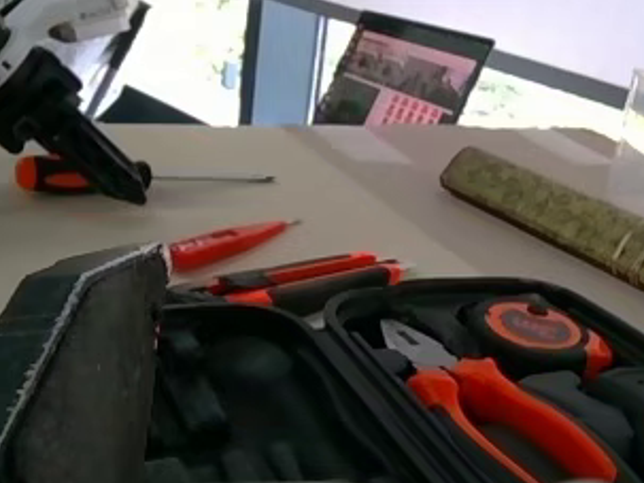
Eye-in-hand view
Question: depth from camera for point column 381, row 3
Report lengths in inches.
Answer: 54.9 inches

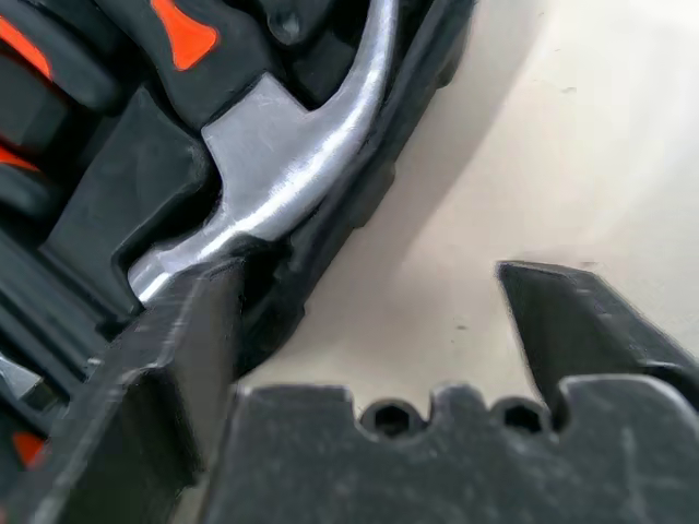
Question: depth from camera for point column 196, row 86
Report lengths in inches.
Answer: 4.3 inches

